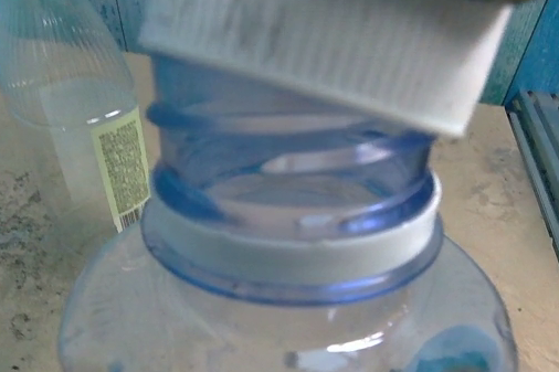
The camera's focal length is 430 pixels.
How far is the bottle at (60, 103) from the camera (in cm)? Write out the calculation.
True span ~ 6.1 cm
Opposite edges: (17, 118), (132, 80)
Span in the image = sqrt((132 - 17)**2 + (118 - 80)**2) = 121 px
Depth = focal length * true span / span in the image = 430 * 6.1 / 121 = 21.7 cm
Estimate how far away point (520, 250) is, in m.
0.341
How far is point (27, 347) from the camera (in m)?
0.256
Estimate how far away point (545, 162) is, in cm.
45.2
